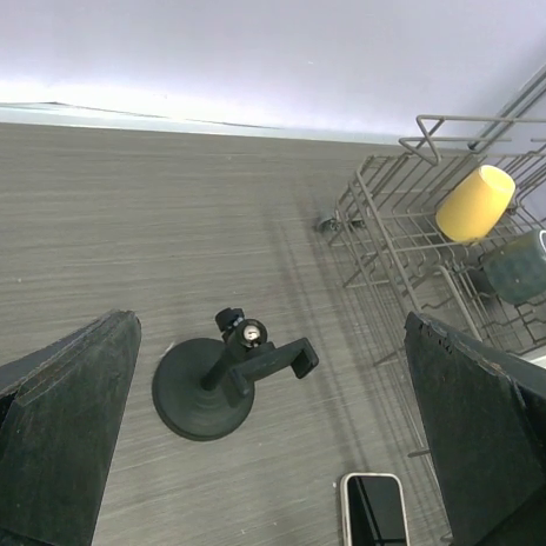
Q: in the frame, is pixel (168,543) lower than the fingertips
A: Yes.
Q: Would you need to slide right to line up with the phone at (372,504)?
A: Yes
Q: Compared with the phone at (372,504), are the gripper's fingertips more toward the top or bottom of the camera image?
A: The gripper's fingertips are closer to the top edge than the phone at (372,504).
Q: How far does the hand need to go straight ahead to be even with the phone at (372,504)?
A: About 39 millimeters along the axis.
